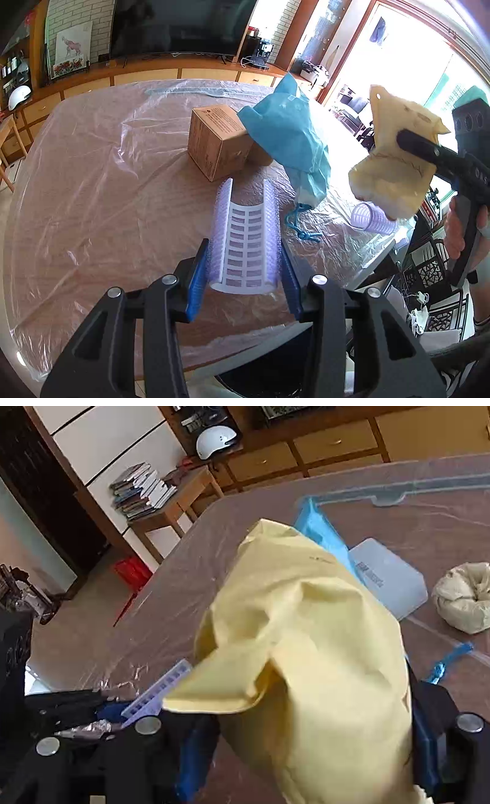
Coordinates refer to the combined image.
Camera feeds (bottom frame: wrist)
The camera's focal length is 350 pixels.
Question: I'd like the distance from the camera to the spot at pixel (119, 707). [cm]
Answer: about 27.8 centimeters

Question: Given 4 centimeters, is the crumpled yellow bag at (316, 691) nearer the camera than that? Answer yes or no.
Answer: no

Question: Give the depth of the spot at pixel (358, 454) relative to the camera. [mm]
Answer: about 1575 millimeters

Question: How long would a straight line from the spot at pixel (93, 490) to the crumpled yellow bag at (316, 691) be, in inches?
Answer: about 82.5 inches

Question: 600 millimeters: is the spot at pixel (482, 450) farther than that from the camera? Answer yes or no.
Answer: yes

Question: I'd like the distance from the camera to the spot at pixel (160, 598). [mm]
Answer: about 489 millimeters

